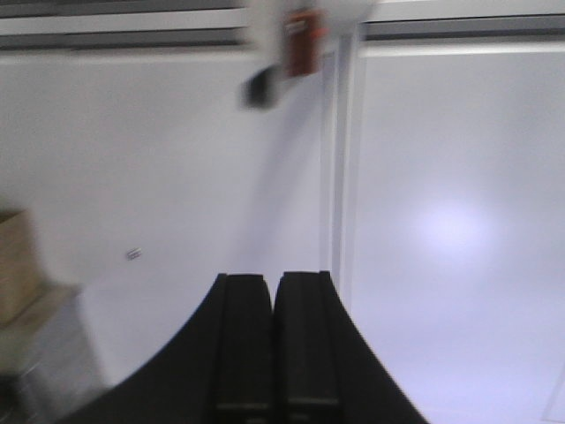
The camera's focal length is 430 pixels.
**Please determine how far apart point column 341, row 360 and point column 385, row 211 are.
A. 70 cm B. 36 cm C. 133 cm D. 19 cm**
A.

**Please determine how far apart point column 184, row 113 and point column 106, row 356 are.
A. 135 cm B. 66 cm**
B.

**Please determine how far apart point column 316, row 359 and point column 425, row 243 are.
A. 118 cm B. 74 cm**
B.

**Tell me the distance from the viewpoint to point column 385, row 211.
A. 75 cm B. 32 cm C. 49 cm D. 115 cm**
A.

